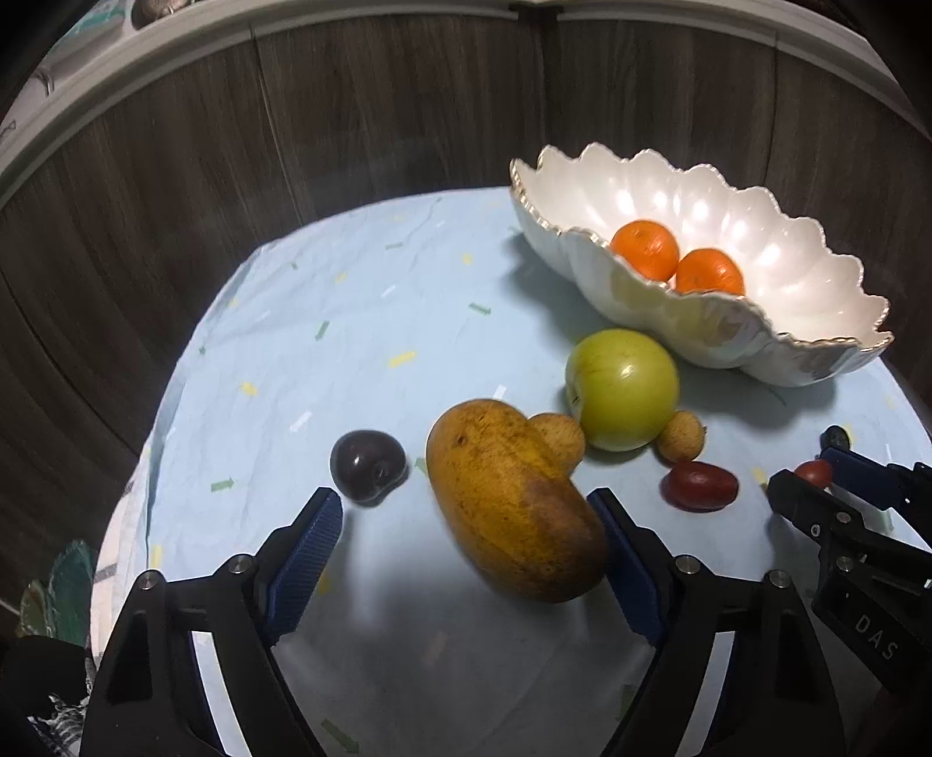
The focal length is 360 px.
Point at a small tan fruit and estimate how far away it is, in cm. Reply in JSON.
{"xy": [562, 437], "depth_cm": 12.3}
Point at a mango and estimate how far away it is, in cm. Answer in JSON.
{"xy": [513, 507], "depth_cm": 8.6}
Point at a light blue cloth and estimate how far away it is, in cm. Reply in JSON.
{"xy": [350, 326], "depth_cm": 21.0}
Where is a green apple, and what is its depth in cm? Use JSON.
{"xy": [624, 388], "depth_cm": 11.7}
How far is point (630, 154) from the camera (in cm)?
40.9
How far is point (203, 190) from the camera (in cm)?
27.7
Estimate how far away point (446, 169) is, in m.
0.457
